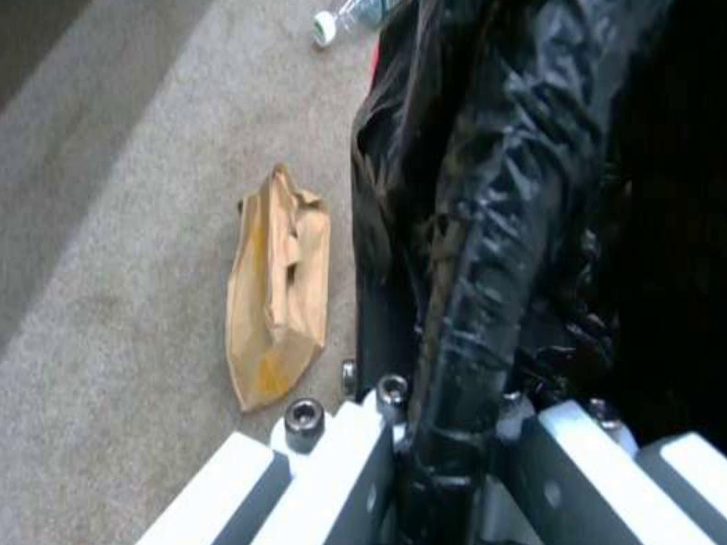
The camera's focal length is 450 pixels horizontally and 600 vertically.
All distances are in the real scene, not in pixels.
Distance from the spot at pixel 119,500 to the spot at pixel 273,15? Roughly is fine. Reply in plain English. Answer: I get 51 centimeters.
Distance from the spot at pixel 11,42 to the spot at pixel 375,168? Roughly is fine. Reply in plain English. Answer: I get 65 centimeters.
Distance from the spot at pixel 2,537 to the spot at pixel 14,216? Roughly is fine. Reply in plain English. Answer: I get 24 centimeters.
